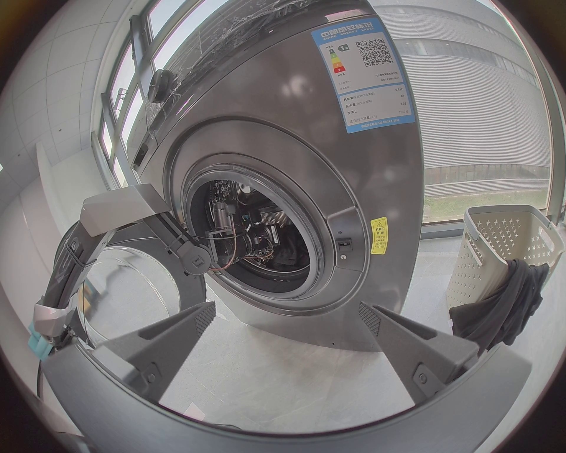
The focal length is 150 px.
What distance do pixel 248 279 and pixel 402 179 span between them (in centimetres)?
40.8

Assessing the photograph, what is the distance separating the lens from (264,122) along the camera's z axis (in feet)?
0.490

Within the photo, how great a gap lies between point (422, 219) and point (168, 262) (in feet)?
1.678

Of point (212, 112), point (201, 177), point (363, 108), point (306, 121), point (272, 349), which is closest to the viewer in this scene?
point (363, 108)

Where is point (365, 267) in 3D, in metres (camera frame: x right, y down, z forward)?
(0.120, 0.061, 0.205)

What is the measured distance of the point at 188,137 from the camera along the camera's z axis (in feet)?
0.652

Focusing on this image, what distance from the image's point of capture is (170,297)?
0.322 meters

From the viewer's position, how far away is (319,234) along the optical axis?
0.214 m

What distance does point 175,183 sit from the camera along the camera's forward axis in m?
0.277

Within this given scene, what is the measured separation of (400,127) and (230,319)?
89.8 cm

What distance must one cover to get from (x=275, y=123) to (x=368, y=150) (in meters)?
0.101

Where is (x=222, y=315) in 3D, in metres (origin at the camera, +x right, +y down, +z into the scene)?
(-0.330, 0.482, 0.724)

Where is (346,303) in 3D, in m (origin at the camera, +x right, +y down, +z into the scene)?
(0.121, 0.149, 0.264)

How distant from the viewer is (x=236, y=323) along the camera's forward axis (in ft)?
2.147

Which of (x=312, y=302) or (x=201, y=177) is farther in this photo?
(x=312, y=302)

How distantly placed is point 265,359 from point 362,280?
531 millimetres

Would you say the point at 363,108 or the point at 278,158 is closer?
the point at 363,108

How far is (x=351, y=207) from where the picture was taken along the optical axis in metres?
0.169

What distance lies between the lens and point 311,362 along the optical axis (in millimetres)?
416

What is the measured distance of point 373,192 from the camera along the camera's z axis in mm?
147

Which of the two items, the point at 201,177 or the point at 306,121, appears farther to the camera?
the point at 201,177

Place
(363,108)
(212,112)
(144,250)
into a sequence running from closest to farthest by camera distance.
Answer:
(363,108) → (212,112) → (144,250)

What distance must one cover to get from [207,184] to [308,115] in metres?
0.249
